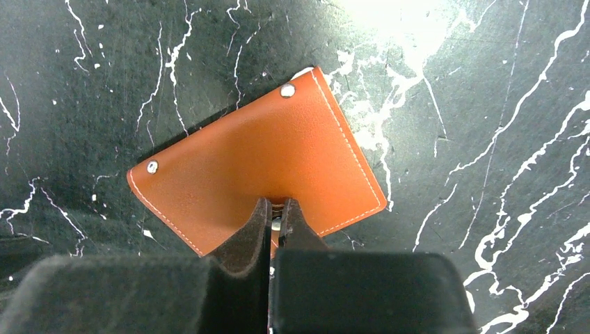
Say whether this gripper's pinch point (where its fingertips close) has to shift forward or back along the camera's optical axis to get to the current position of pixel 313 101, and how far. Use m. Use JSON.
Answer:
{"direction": "back", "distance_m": 0.018}

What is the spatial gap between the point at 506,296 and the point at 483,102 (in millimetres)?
146

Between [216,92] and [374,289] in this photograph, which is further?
[216,92]

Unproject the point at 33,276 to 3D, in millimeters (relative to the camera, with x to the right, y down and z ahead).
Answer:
(-28, 12, 32)

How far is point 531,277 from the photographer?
0.196 m

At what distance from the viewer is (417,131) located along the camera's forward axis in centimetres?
14.7

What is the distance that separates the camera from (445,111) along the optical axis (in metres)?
0.143

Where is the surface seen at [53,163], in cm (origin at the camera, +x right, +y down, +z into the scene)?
(-12.5, -0.3, 15.4)

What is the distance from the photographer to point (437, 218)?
172mm

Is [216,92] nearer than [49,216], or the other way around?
[216,92]

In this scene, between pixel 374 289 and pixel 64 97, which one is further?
pixel 64 97

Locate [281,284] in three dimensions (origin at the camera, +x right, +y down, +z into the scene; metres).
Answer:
(-0.001, 0.012, 0.031)

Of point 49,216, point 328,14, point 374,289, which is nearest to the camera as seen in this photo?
point 374,289

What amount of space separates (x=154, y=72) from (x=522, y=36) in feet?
0.527

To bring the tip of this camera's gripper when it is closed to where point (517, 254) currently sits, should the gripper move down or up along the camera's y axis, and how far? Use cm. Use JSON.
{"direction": "down", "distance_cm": 3.5}

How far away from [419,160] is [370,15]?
74 millimetres

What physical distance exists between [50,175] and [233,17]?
127mm

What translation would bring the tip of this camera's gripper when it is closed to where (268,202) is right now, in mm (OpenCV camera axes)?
(-5, -2, -6)

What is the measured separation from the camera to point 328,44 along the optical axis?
0.129 metres

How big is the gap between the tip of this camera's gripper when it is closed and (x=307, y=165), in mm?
25

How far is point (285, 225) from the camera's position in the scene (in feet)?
0.347

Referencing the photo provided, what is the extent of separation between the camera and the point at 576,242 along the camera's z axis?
0.182 m

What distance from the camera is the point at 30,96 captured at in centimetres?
13.7

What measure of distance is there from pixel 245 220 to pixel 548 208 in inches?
6.72

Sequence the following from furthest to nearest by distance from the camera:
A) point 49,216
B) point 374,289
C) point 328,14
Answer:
point 49,216
point 328,14
point 374,289

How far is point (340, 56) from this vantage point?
5.15 inches

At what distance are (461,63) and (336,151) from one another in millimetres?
67
